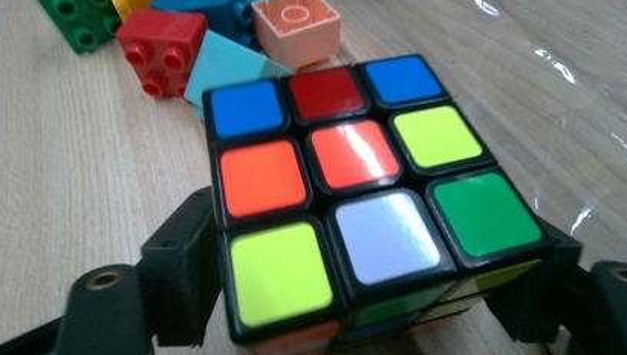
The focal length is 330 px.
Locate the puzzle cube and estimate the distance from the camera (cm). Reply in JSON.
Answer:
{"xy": [364, 218], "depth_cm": 5.4}

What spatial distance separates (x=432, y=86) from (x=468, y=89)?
106mm

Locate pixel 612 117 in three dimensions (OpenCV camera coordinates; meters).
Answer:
(0.133, -0.027, 0.148)

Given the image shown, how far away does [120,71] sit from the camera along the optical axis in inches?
6.57

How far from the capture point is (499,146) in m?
0.139

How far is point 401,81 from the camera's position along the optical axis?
6.8 cm

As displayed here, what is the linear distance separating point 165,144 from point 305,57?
0.075 metres

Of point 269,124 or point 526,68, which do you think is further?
point 526,68

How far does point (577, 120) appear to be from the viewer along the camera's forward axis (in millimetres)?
147

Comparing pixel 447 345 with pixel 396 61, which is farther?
pixel 447 345

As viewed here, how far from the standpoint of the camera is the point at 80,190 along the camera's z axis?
129mm

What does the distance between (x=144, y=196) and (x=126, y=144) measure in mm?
30

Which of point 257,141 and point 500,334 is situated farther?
point 500,334

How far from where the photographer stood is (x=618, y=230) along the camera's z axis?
4.65 inches

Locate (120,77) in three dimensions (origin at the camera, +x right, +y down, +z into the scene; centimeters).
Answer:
(-9.6, -5.0, 16.4)

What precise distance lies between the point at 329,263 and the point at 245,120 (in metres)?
0.031

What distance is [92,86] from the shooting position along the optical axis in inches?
6.34

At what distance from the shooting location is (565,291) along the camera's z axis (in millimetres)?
62
